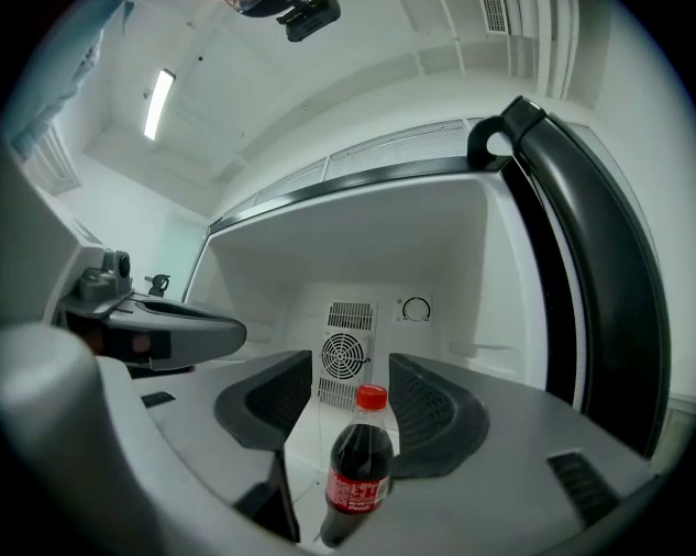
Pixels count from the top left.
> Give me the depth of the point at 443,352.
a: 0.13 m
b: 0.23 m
b
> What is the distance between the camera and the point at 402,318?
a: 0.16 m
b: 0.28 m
b
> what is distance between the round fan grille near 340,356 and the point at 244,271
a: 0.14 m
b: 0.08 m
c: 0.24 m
c
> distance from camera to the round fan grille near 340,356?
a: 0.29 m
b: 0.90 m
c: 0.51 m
a
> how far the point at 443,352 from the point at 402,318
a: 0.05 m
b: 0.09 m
b
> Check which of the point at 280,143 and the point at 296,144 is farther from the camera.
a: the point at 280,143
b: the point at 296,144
a
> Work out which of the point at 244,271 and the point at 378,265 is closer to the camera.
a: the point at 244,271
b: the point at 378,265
b
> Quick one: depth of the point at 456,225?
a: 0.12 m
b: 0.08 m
a
